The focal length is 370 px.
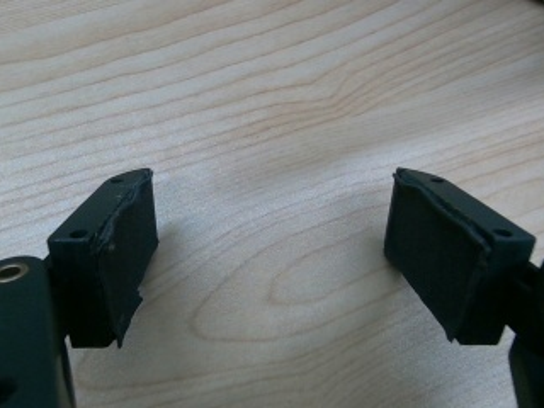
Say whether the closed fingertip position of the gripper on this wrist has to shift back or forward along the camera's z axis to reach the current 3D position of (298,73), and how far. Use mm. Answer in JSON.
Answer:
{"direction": "forward", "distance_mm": 21}

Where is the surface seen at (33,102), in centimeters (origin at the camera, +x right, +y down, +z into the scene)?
(-8.2, -3.5, 12.0)

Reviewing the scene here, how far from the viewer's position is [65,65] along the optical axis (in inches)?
5.06

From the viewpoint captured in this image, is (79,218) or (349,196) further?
(349,196)

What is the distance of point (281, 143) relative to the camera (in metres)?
0.121

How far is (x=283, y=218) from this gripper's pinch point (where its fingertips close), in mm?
4

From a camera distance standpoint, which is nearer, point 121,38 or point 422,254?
point 422,254

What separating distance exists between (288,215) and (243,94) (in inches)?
1.88

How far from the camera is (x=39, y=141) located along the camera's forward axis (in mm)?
114

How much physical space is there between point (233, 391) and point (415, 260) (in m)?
0.054

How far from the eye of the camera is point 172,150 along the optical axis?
0.117 metres

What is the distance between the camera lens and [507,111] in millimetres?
134

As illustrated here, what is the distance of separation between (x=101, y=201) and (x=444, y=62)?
132mm

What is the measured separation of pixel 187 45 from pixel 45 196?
75 mm

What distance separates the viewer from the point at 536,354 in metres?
0.065

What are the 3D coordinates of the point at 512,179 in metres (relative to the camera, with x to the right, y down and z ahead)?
(0.076, -0.008, 0.122)

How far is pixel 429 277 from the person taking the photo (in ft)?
0.270

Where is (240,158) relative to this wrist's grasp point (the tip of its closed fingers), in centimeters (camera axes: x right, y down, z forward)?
(-1.3, -2.1, 0.4)

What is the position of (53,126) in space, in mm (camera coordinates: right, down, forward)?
(-73, -26, 117)

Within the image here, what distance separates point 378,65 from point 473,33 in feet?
0.149

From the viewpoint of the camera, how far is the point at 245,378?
91 millimetres

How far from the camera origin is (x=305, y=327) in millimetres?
98

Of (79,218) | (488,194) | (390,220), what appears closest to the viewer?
(79,218)

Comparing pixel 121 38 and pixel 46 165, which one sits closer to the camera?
pixel 46 165

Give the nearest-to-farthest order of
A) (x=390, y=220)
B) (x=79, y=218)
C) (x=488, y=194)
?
1. (x=79, y=218)
2. (x=390, y=220)
3. (x=488, y=194)

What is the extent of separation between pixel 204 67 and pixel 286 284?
0.275 ft

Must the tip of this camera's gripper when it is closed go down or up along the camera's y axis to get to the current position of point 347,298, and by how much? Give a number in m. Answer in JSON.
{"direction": "down", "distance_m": 0.019}
